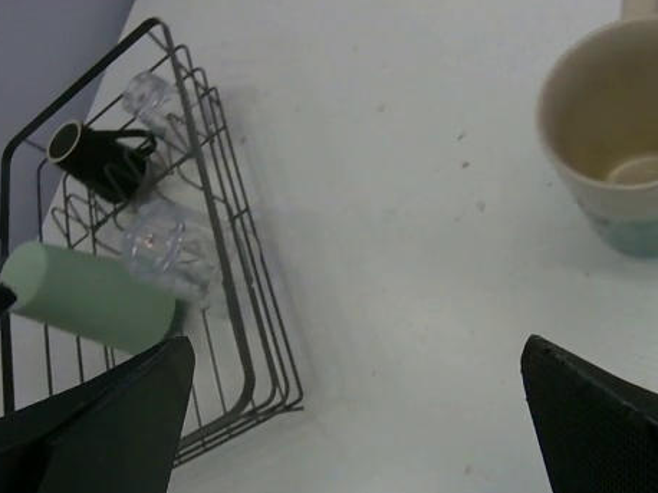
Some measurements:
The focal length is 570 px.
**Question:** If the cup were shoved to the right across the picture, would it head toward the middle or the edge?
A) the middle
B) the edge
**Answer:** B

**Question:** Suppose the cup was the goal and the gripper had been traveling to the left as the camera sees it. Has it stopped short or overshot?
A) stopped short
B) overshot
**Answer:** B

